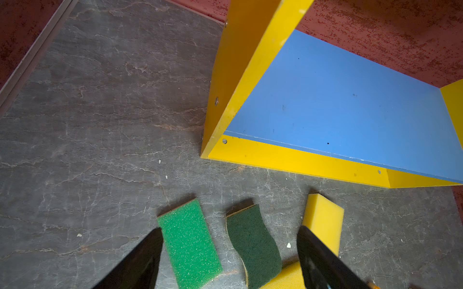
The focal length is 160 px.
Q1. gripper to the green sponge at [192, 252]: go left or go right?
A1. Left

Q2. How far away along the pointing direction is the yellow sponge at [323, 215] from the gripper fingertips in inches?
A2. 6.6 in

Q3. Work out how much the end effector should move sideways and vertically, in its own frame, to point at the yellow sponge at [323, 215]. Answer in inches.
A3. Right by 7.4 in / down by 7.1 in

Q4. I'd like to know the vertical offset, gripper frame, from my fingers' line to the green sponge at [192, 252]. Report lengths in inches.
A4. Down by 6.6 in

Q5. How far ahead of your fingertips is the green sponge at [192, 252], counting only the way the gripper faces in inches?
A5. 3.6 in

